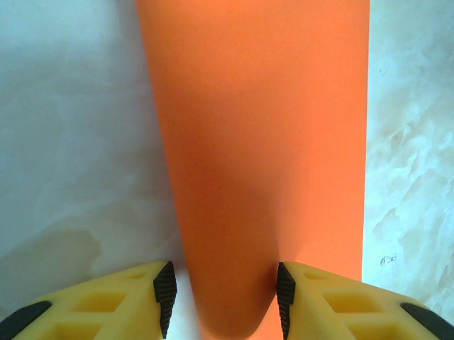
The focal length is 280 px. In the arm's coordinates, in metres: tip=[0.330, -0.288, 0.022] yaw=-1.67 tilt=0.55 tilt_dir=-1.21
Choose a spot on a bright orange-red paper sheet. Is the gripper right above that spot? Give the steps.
Bright orange-red paper sheet: pixel (259, 81)
Where the gripper would land: (224, 274)
Gap right in the picture ≈ 0.007 m
Gap up in the picture ≈ 0.062 m
Picture right, in the arm's axes = (cos(yaw), sin(yaw)) = (cos(-1.67), sin(-1.67)) = (-0.099, -0.995)
Picture up, in the arm's axes = (-sin(yaw), cos(yaw)) = (0.995, -0.099)
Move = gap right · picture right + gap up · picture up = 0.007 · (-0.099, -0.995) + 0.062 · (0.995, -0.099) = (0.061, -0.013) m
New position = tip + move = (0.330, -0.288) + (0.061, -0.013) = (0.391, -0.301) m
Distance to move = √(0.061² + (-0.013)²) = 0.062 m
Lined up (within 0.02 m)? 0.062 ≥ 0.02, so no
